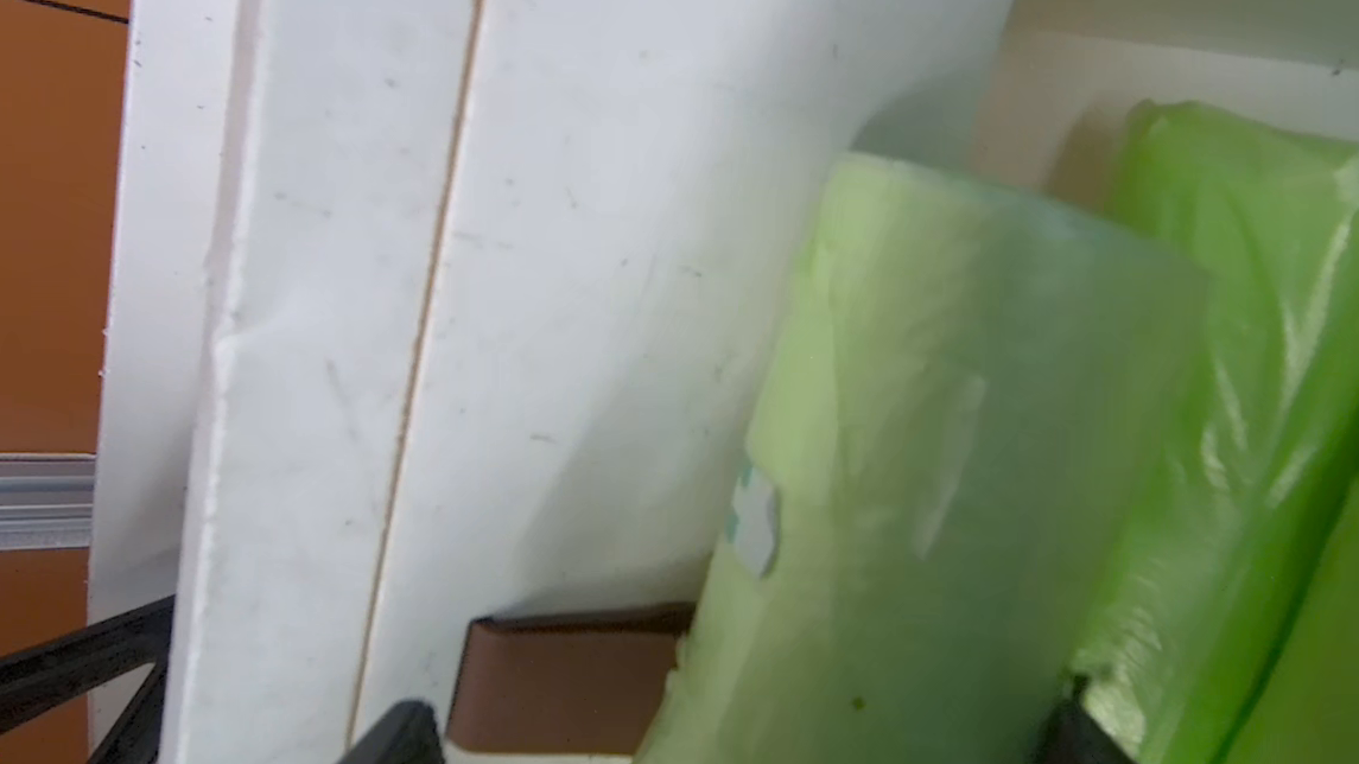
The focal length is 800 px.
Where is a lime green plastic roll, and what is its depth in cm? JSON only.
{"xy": [978, 368], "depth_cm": 8.1}
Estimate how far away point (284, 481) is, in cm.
9.2
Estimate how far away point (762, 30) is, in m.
0.102
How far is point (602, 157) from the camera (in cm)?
9.7
